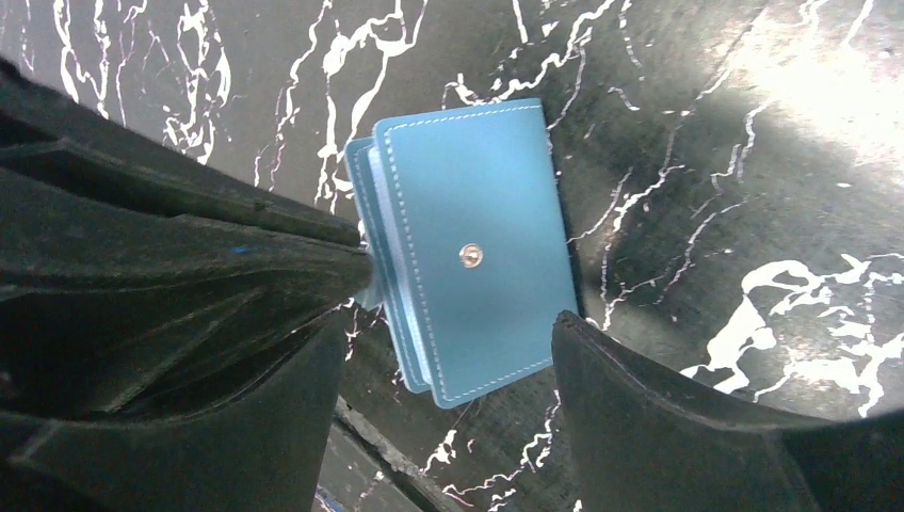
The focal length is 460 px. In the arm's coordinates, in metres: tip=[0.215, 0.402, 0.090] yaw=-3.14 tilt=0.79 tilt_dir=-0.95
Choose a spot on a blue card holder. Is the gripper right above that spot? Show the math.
Blue card holder: at (450, 171)
Spot straight below the gripper: (479, 298)
Offset right in the picture ≈ -0.012 m
Offset up in the picture ≈ 0.045 m
Picture right, in the arm's axes = (cos(yaw), sin(yaw)) = (cos(-3.14), sin(-3.14)) = (-1.000, -0.002)
Picture up, in the arm's axes = (-sin(yaw), cos(yaw)) = (0.002, -1.000)
Move = offset right × picture right + offset up × picture up = -0.012 × (-1.000, -0.002) + 0.045 × (0.002, -1.000) = (0.012, -0.045) m
New position = tip + move = (0.215, 0.402) + (0.012, -0.045) = (0.227, 0.357) m
Distance to move = √(0.012² + (-0.045)²) = 0.047 m
Lined up (within 0.02 m)? 0.047 ≥ 0.02, so no
